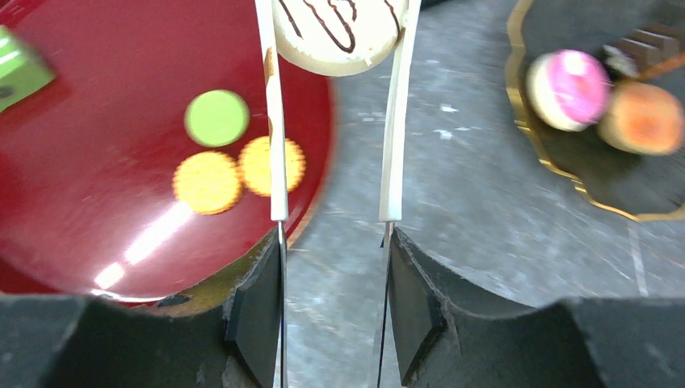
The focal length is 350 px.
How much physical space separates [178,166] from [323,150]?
11.6cm

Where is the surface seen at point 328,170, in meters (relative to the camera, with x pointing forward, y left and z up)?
(0.276, 0.010, 0.019)

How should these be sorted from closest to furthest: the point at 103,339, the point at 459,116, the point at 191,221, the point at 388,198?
the point at 103,339, the point at 388,198, the point at 191,221, the point at 459,116

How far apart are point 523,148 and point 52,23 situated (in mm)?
411

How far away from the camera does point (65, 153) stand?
0.266 metres

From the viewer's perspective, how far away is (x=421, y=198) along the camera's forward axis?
0.304 metres

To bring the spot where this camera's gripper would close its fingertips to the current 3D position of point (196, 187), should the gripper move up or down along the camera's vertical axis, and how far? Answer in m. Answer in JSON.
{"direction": "up", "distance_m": 0.022}

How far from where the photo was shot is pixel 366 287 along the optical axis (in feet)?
0.950

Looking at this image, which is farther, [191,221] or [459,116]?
[459,116]

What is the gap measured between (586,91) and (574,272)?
0.160 m

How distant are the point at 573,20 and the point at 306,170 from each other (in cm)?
28.0

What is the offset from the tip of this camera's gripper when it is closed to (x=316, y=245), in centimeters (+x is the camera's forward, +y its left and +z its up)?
(13.8, 1.9, -2.4)

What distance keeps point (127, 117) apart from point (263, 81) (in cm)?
11.1

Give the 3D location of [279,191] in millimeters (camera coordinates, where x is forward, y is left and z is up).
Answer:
(126, 22, 1)

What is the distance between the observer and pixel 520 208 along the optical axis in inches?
12.46

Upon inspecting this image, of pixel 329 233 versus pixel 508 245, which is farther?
pixel 508 245

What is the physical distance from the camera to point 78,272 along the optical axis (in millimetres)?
258

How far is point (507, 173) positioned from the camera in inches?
12.54

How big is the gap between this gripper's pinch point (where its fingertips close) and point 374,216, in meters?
0.151

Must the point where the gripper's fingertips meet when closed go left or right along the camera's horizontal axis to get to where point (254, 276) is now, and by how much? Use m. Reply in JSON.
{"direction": "left", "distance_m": 0.021}

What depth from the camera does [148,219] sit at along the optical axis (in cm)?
26.9

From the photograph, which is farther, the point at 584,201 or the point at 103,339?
the point at 584,201

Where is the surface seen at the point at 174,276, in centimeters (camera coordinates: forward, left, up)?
(26.7, 12.8, -6.2)

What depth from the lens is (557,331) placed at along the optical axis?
0.124 feet

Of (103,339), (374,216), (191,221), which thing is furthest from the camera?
(374,216)

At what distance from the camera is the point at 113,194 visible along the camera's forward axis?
26.7 centimetres

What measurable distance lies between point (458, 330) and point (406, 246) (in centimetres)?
5.9
